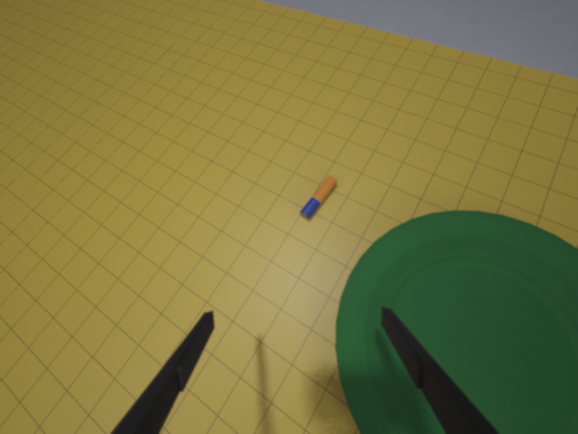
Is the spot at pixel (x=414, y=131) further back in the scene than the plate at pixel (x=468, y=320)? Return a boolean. true
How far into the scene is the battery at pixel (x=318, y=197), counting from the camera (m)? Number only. 0.231
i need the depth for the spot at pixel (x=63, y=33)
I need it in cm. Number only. 40.4
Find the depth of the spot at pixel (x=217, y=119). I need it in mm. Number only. 295
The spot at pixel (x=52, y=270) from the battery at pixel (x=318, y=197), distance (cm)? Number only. 25.8
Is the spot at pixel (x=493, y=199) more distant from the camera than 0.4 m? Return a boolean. false
